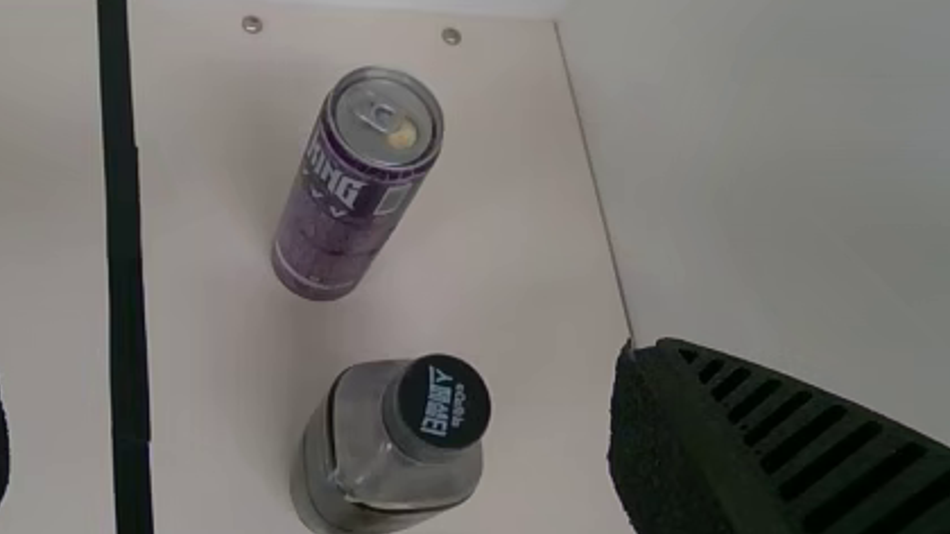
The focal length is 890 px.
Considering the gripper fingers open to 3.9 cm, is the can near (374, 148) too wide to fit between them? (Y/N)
Y
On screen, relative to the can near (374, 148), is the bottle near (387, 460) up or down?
down
